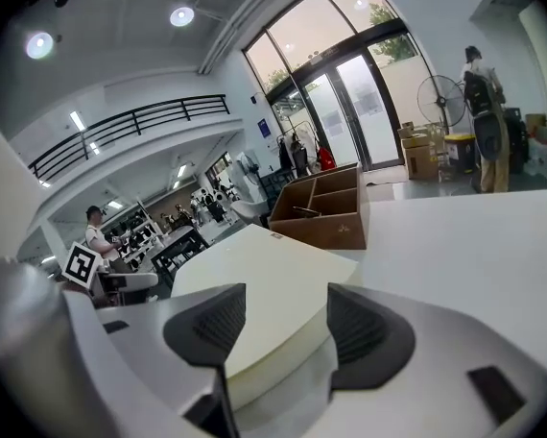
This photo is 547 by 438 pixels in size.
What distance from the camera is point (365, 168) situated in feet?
8.778

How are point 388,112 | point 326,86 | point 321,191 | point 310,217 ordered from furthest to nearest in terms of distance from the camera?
point 326,86 → point 388,112 → point 321,191 → point 310,217

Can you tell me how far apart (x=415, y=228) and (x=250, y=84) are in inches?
175.58

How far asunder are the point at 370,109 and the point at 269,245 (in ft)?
10.829

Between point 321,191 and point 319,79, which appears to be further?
point 319,79

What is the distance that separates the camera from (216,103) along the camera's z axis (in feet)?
11.214

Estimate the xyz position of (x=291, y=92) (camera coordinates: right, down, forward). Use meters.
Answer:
(0.377, -2.970, 2.696)

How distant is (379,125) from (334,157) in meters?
1.204

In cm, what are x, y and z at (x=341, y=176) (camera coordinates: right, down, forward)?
(14.2, -8.9, 27.6)

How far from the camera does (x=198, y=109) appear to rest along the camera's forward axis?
3.117m

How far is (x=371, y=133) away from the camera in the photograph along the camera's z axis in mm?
2216

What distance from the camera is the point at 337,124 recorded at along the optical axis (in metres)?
2.558

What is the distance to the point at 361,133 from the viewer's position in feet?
7.676

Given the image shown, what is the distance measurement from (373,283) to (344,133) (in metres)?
3.364

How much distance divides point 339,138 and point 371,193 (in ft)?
5.431

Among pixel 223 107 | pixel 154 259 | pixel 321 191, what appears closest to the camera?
pixel 321 191

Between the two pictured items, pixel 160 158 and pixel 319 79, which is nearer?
pixel 319 79

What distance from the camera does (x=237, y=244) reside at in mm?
321

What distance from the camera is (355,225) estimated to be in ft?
0.676

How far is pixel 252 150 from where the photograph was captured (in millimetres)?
4081

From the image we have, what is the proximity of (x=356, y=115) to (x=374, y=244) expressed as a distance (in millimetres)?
3237

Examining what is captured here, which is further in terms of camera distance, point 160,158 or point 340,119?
point 160,158

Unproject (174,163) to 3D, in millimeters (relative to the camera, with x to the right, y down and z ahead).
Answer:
(-3156, -1695, 3919)
